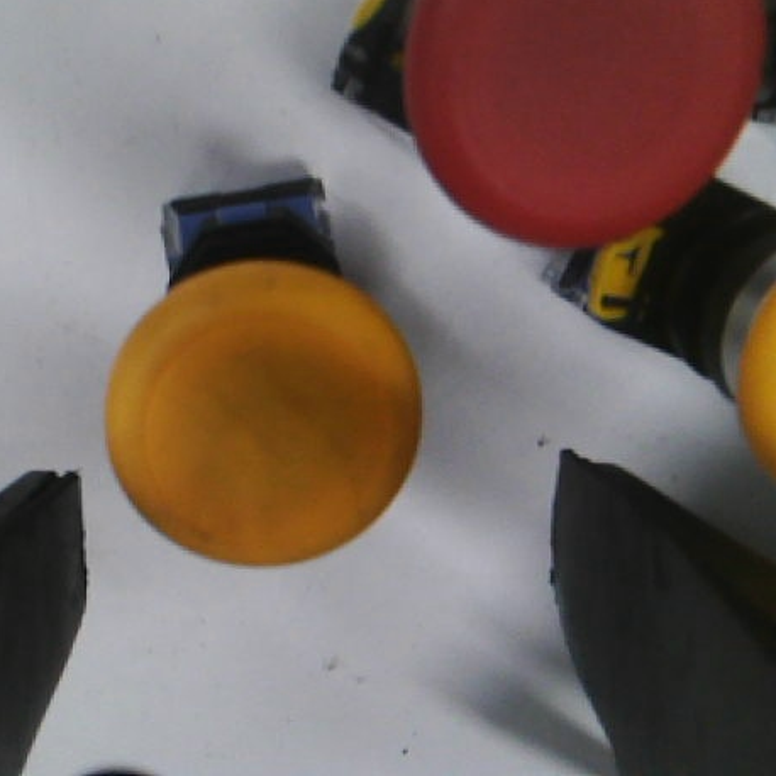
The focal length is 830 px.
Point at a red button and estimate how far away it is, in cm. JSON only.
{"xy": [587, 90], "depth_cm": 8.9}
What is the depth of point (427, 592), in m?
0.198
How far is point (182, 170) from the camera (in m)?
0.162
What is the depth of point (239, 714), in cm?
20.4
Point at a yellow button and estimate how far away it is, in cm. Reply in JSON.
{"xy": [263, 410], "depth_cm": 9.7}
